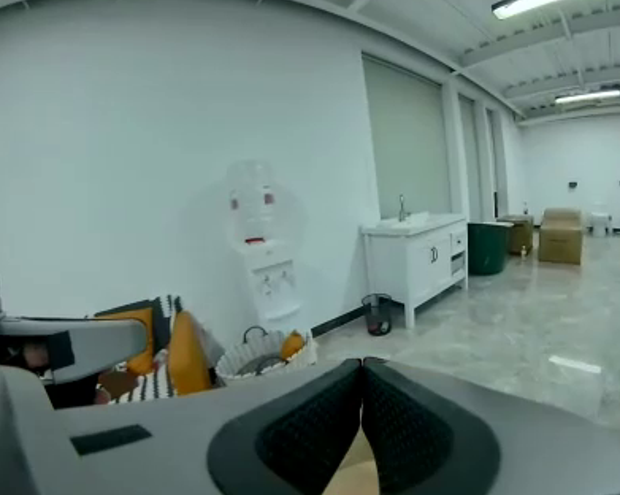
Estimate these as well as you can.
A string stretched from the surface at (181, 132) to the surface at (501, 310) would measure 9.0 feet.
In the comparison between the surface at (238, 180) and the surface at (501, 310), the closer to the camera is the surface at (238, 180).
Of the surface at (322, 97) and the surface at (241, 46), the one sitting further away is the surface at (322, 97).
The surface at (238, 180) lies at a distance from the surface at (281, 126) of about 2.0 feet.
